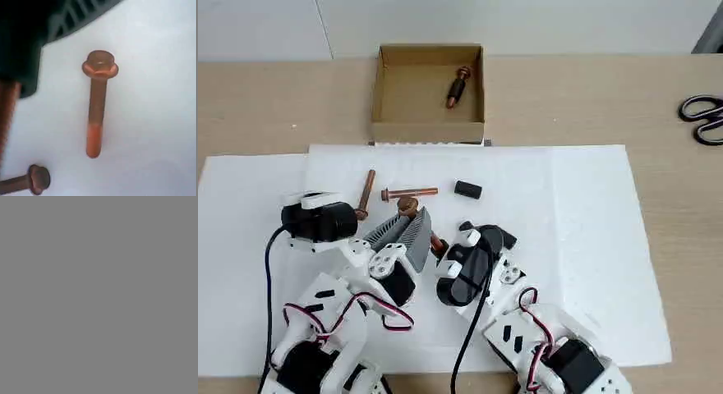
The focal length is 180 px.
**Tell me the distance from the viewpoint to the spot at pixel (150,185). Report lengths in centimeters.**
29.8 cm

**Work out how far the spot at pixel (138,172) is from the spot at pixel (152,176). Report lengths in centimeters.**
2.4 cm

**Could you estimate how far the spot at pixel (145,190) is from the camera, in centimeters?**
29.6 cm

